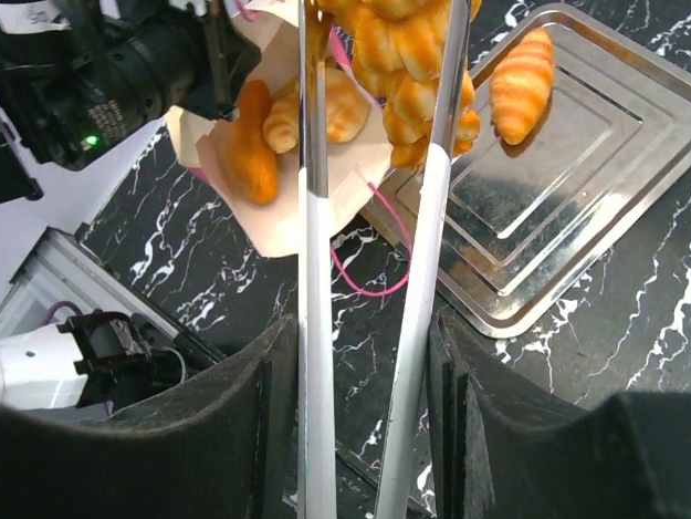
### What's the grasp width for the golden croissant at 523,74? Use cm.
about 6.5 centimeters

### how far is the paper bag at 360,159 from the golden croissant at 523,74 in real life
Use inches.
about 7.7 inches

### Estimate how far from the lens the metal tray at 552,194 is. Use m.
about 0.511 meters

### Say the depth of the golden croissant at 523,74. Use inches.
about 19.9 inches

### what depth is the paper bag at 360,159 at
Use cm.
about 50.0 centimeters

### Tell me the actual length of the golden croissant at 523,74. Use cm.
about 13.5 centimeters

